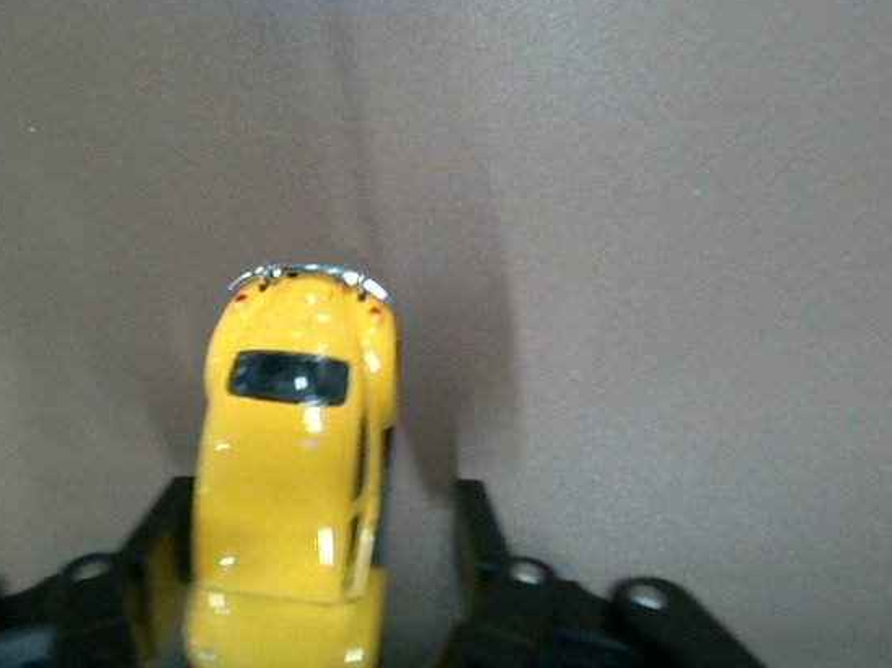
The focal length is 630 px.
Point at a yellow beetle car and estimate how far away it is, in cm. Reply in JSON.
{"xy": [299, 373], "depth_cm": 13.3}
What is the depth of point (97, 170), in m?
0.166
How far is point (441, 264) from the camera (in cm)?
16.0
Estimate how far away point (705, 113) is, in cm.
15.2
